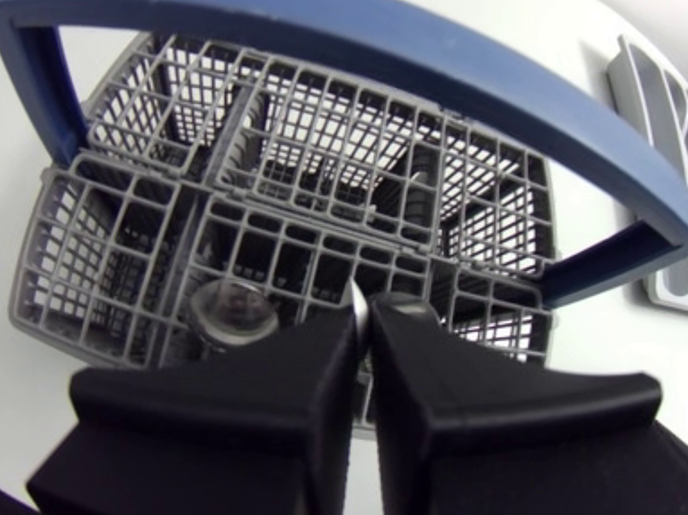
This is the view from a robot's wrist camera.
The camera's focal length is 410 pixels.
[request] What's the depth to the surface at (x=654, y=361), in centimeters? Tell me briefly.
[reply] The surface at (x=654, y=361) appears at a camera distance of 33.3 centimeters.
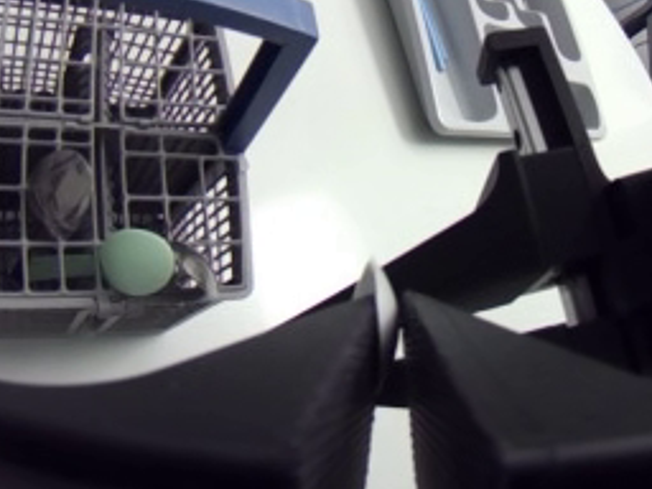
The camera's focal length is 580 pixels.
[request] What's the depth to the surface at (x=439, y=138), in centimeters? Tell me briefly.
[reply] The surface at (x=439, y=138) appears at a camera distance of 50.6 centimeters.
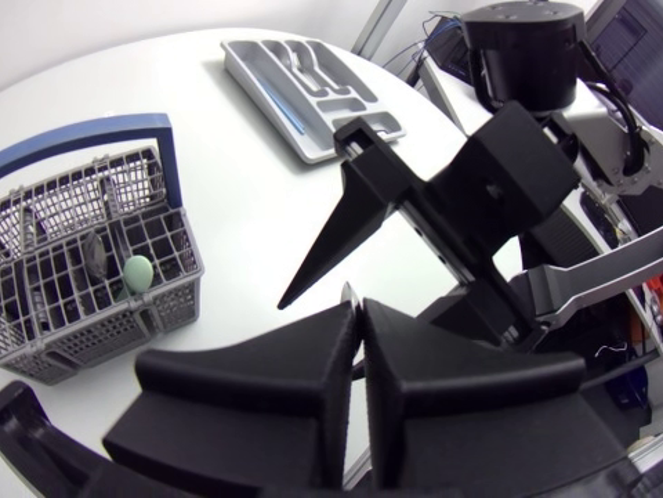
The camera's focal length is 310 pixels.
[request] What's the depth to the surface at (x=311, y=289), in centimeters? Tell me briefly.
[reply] The surface at (x=311, y=289) appears at a camera distance of 38.8 centimeters.
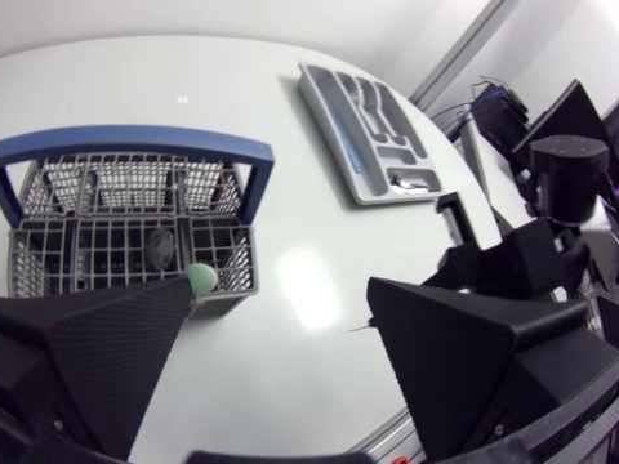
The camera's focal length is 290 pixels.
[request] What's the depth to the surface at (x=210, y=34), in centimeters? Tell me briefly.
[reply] The surface at (x=210, y=34) appears at a camera distance of 59.0 centimeters.
